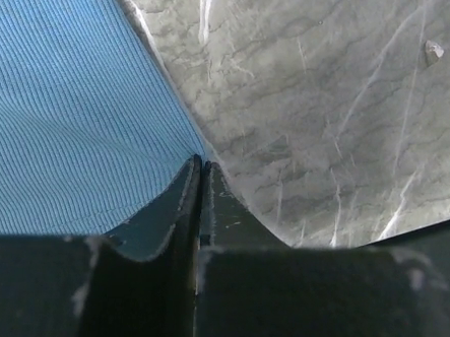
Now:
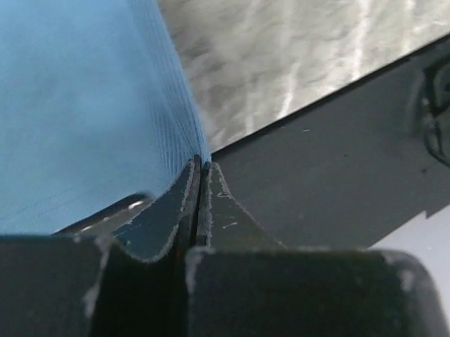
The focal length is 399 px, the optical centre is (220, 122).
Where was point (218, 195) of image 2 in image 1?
on the gripper
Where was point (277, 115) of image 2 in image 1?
[377, 236]
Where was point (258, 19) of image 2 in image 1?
[362, 120]
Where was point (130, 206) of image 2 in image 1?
hidden
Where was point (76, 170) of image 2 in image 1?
hidden
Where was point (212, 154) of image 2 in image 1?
hidden
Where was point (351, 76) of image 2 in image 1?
out of view
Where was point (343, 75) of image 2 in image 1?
out of view
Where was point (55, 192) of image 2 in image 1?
hidden
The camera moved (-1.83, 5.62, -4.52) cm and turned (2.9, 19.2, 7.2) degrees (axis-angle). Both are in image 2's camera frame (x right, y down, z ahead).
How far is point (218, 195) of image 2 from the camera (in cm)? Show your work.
Same point in image 1: it moves with the camera, so can't triangulate
Estimated depth ≈ 10.7 cm
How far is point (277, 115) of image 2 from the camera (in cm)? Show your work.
Same point in image 1: (377, 236)
Lens distortion: small
Without the rotation = (377, 236) rotated by (-2.9, -19.2, -7.2) degrees = (250, 238)
Disparity in y = 238 - 115 = 123 px
Pixels from centre = 238 - 122 = 116 px
Depth = (focal length · move down - pixels from centre · move ahead) / disparity = (399 · 5.62 - 116 · (-4.52)) / 123 = (2242.38 - (-524.32)) / 123 = 2766.7 / 123 = 22.5 cm
